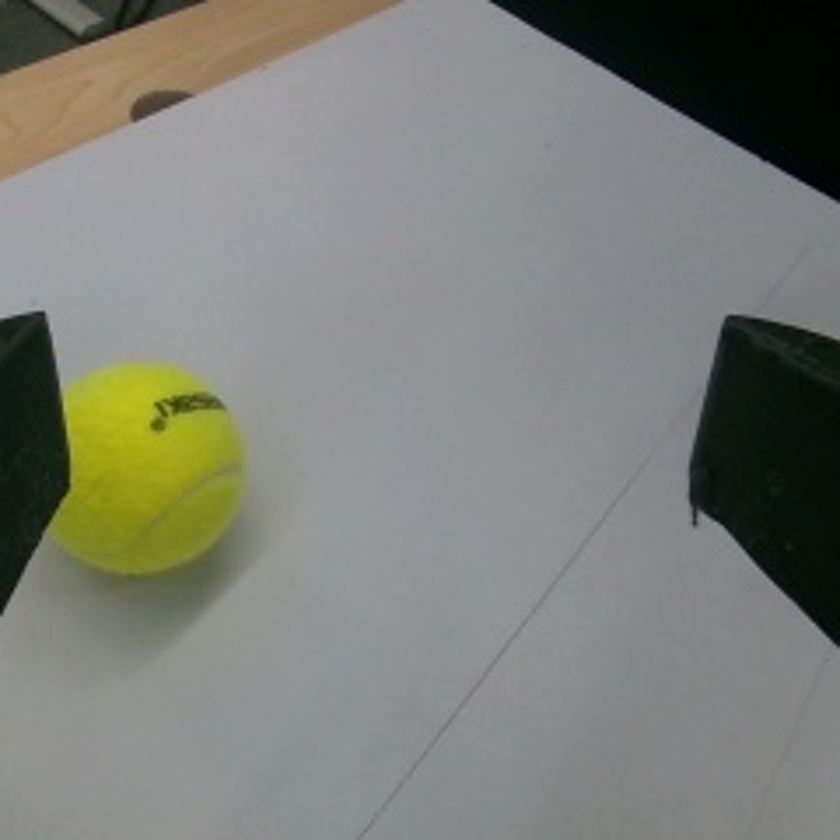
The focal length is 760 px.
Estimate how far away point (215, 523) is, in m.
0.229
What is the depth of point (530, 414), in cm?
32.3
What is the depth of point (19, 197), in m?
0.341
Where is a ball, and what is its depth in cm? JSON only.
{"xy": [148, 467], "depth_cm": 21.0}
